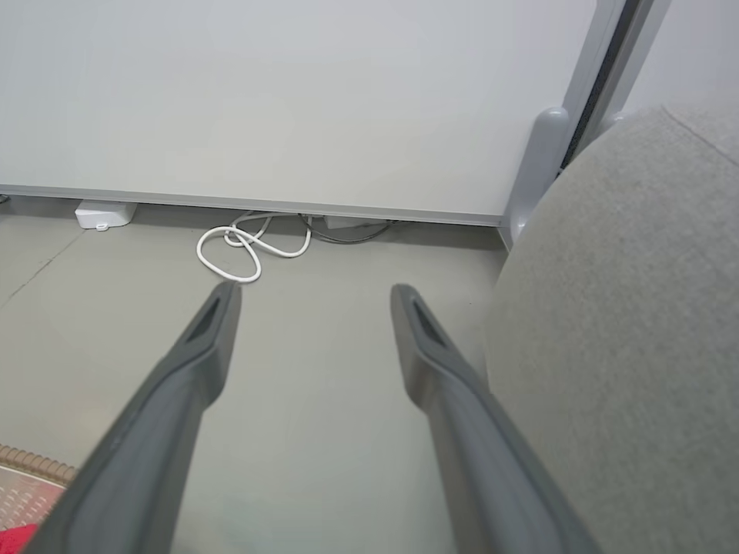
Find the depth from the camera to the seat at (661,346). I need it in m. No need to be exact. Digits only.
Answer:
0.16
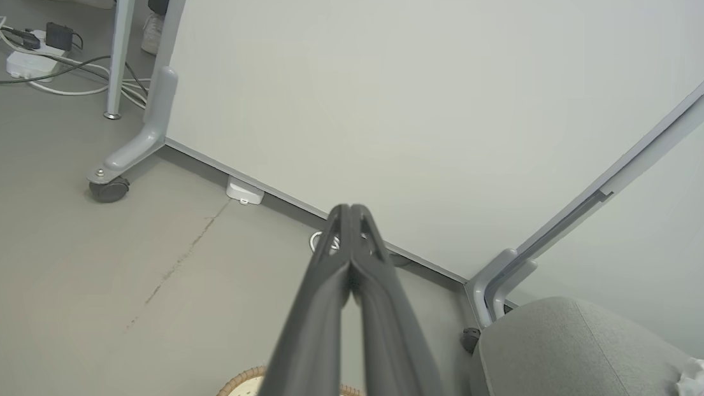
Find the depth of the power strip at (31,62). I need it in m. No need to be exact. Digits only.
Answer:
0.79
